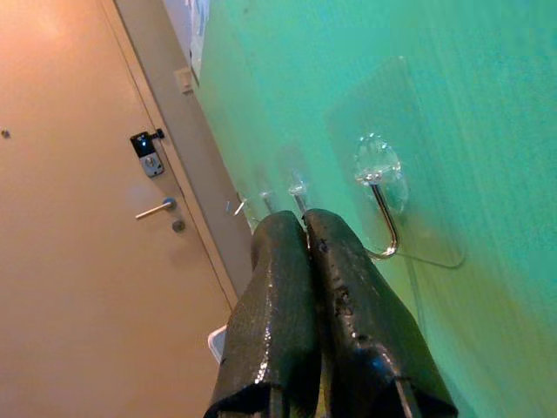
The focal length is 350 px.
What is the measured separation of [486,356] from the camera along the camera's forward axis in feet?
0.36

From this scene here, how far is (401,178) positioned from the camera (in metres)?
0.11

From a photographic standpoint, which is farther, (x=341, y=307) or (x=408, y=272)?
(x=408, y=272)

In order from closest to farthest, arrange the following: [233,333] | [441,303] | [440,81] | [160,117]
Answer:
[233,333]
[440,81]
[441,303]
[160,117]

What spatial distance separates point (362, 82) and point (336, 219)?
0.156ft

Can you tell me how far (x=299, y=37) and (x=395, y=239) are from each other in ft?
0.29

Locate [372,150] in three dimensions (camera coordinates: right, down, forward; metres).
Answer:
(0.032, -0.019, 0.119)

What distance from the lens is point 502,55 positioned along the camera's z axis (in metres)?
0.07

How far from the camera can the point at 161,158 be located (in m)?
1.13

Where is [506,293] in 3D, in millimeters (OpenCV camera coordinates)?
(60, 23, 92)

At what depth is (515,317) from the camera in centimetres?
9.3

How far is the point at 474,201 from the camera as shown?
0.09 metres

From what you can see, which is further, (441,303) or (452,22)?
(441,303)

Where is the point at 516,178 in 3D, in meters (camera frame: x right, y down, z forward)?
(0.053, -0.006, 0.078)

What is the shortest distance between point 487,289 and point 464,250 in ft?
0.04

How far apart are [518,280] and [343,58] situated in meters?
0.08

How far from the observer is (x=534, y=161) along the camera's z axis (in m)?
0.07

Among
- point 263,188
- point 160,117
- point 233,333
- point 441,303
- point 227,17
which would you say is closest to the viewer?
point 233,333

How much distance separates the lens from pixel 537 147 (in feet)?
0.23

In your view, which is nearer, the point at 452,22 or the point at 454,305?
the point at 452,22

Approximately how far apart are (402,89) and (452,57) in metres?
0.02

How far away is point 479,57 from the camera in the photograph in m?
0.07
